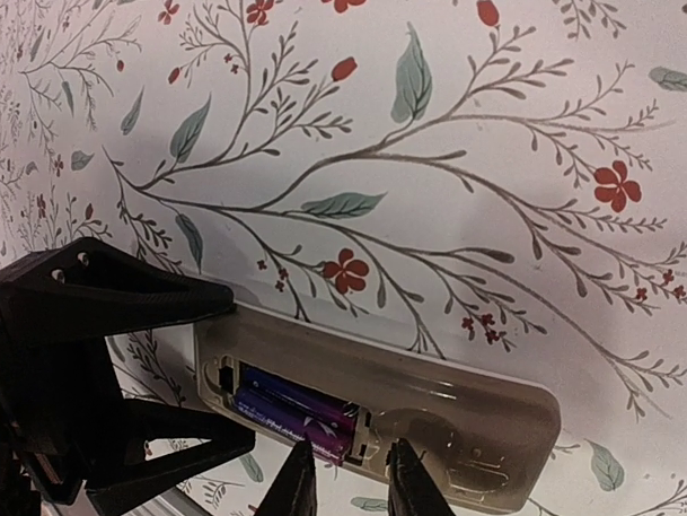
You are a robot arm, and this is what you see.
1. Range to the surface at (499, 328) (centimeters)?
10.8 centimeters.
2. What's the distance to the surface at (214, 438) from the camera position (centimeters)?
15.3 centimeters.
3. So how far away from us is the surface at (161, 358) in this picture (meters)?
0.179 meters.
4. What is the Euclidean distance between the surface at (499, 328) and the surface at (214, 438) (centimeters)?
12.9 centimeters.
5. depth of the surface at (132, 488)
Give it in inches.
4.8 inches.
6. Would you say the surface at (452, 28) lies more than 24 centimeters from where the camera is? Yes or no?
No.
